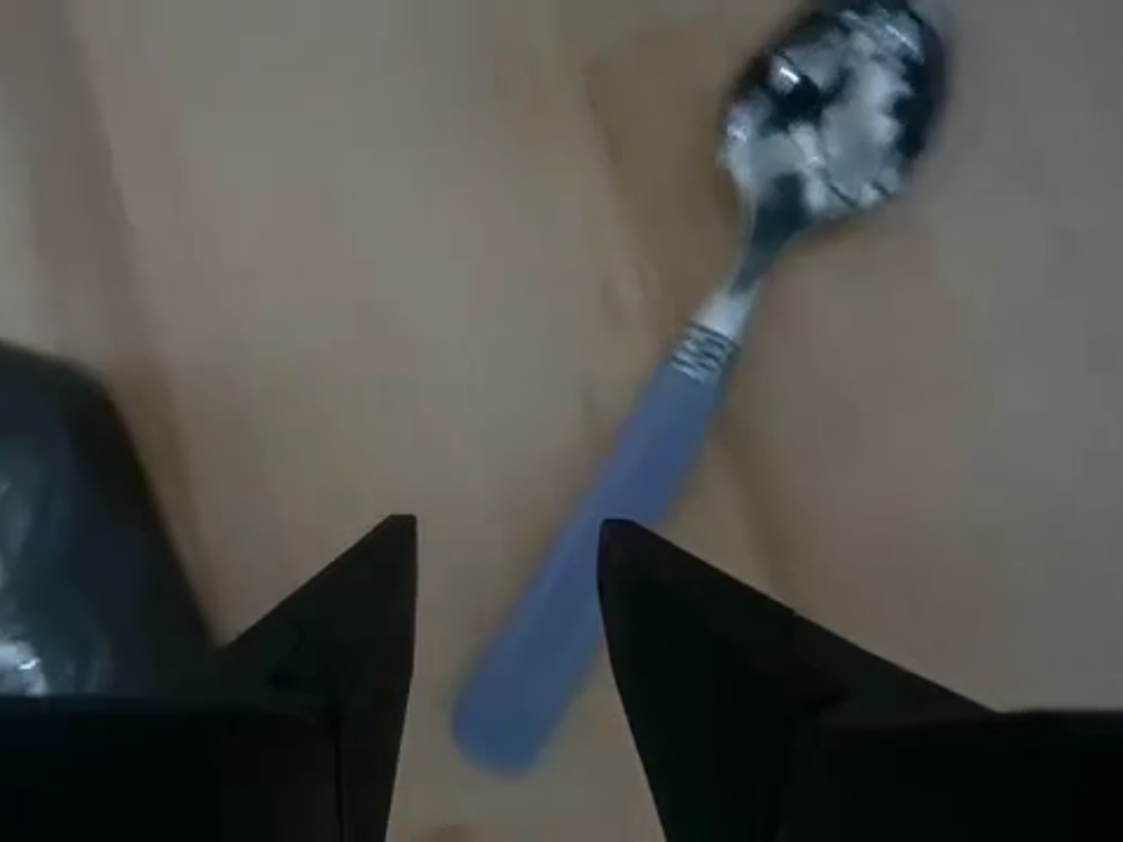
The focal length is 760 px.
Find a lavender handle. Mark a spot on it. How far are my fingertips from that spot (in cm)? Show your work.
Where the fingertips would meet: pixel (522, 561), depth: about 11.0 cm
Lavender handle: pixel (532, 667), depth: about 14.6 cm
Forward = object depth - fingertip depth = 14.6 - 11.0 = 3.6 cm
Right of the fingertips: about 0.5 cm
Down from the fingertips: about 2.7 cm
Total distance = sqrt(forward^2 + right^2 + down^2) = sqrt(3.6^2 + 0.5^2 + 2.7^2) = 4.5 cm
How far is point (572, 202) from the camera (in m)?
0.153
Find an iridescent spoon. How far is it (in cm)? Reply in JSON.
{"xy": [834, 108], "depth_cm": 13.4}
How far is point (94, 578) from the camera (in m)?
0.151
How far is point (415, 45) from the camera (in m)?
0.164
